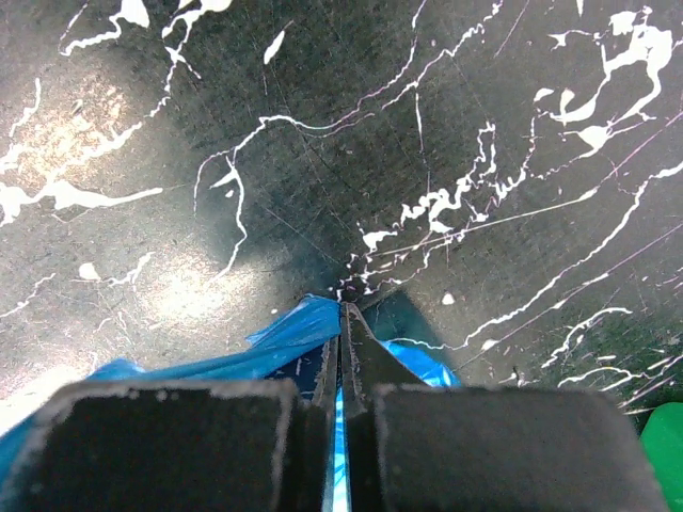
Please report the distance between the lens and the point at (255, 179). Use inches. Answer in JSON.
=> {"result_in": 5.3}
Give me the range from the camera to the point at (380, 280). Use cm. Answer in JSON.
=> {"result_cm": 15.1}
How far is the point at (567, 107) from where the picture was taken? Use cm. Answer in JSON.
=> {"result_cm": 13.5}
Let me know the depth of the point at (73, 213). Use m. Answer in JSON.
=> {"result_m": 0.134}
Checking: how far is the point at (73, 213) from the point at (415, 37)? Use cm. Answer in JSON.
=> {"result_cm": 12.2}
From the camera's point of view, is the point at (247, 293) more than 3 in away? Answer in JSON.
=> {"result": true}
